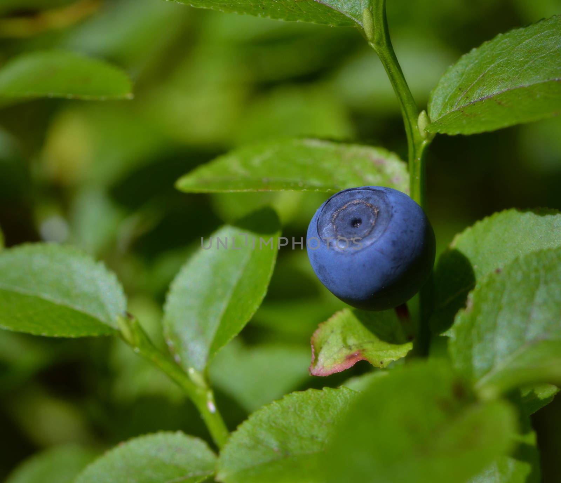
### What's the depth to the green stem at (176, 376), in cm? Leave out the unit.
6.5

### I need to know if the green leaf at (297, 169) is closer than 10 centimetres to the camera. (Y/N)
Y

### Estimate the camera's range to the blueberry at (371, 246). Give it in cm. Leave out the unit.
5.3

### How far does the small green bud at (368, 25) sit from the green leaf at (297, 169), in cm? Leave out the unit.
1.3

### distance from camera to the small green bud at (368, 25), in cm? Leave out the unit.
5.8

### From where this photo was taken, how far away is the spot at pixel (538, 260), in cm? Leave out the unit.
5.1

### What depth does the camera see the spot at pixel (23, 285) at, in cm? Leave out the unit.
6.9

